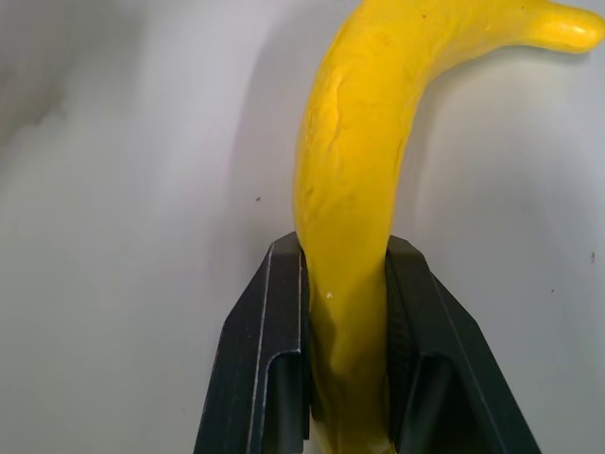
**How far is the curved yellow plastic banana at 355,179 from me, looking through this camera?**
Approximately 7.0 cm.

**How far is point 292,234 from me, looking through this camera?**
Approximately 7.8 cm.

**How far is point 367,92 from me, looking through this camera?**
Approximately 7.5 cm.

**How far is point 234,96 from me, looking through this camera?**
Approximately 11.6 cm.

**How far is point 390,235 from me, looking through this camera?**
Approximately 7.7 cm.

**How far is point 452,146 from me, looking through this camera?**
Approximately 11.1 cm.

